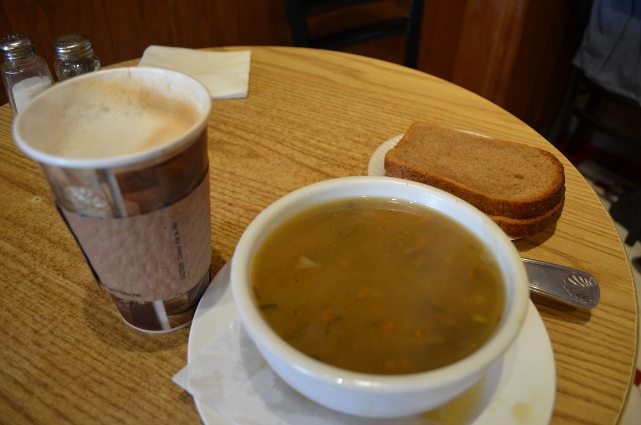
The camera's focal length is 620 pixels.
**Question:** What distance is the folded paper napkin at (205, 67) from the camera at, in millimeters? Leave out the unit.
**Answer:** 622

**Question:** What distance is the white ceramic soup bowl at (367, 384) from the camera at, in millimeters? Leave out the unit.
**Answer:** 266

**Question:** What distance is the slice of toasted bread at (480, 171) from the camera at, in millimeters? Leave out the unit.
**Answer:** 465

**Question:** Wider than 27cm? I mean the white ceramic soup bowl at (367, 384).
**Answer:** no

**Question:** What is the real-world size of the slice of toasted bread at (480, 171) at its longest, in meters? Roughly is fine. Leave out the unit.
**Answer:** 0.13

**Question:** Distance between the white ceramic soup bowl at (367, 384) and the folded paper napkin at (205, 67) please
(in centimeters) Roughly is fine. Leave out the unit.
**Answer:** 44

